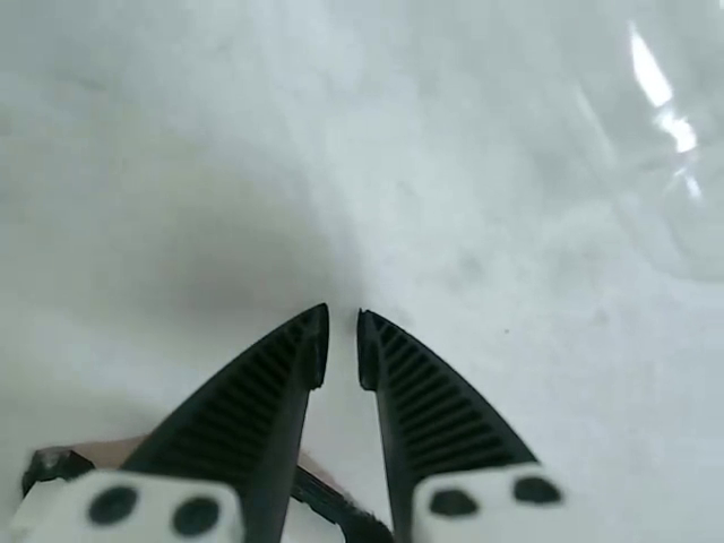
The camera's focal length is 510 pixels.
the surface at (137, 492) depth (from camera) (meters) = 0.075
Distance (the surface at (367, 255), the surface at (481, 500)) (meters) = 0.083
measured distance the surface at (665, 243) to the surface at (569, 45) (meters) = 0.063
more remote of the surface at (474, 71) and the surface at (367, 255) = surface at (367, 255)
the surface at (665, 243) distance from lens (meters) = 0.146
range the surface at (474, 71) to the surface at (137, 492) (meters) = 0.115
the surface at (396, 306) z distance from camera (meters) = 0.155
